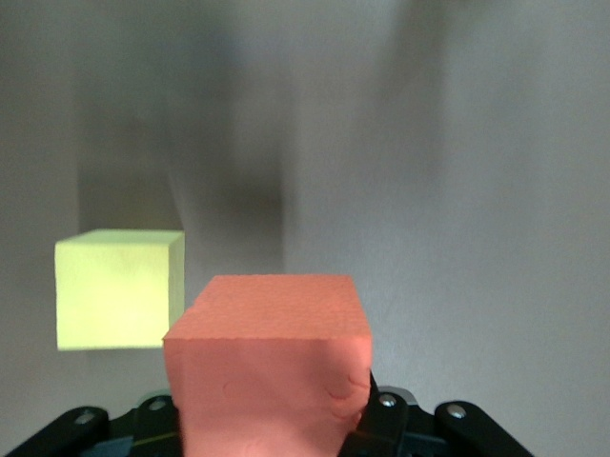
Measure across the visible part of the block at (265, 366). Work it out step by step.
Real size ~ 6.1 cm
Opposite edges: (166, 366), (370, 366)
Size in pixels = 370 - 166 = 204 px
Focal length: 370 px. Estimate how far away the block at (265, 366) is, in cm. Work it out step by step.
Distance = focal length * real size / size in pixels = 370 * 6.1 / 204 = 11.1 cm
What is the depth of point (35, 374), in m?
0.268
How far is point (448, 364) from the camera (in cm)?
28.9
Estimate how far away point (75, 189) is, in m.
0.262
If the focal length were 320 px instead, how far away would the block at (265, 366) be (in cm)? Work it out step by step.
Distance = focal length * real size / size in pixels = 320 * 6.1 / 204 = 9.6 cm
